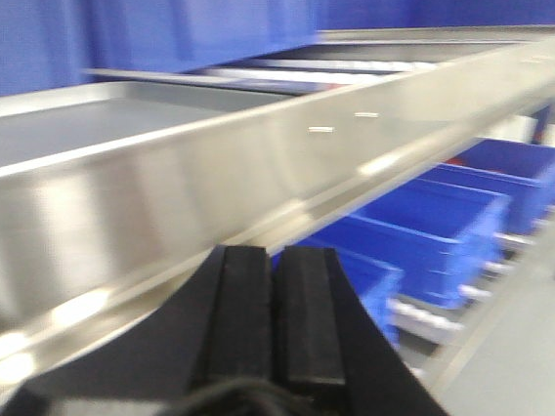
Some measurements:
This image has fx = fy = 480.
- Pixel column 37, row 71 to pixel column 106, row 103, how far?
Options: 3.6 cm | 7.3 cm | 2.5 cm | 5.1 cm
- 7.3 cm
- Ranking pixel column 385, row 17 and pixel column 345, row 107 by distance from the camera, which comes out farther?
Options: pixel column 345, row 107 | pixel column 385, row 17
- pixel column 385, row 17
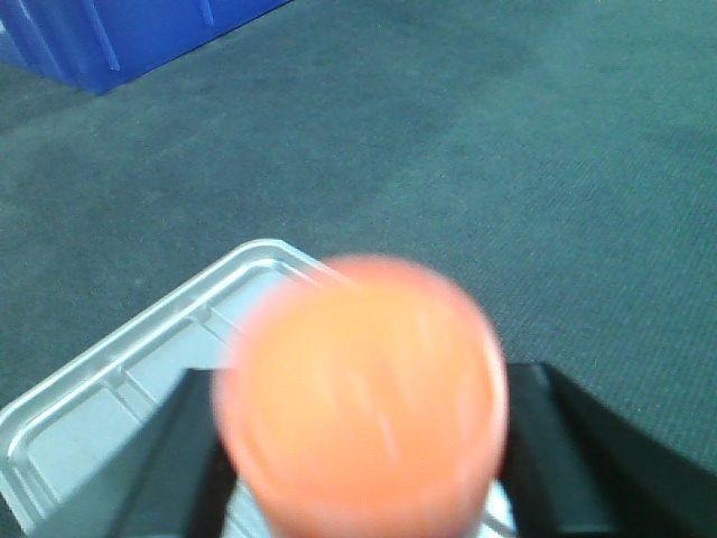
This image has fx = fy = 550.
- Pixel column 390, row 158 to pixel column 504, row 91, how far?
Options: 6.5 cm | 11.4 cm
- 11.4 cm
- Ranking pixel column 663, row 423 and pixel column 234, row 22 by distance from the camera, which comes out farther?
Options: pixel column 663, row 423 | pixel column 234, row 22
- pixel column 234, row 22
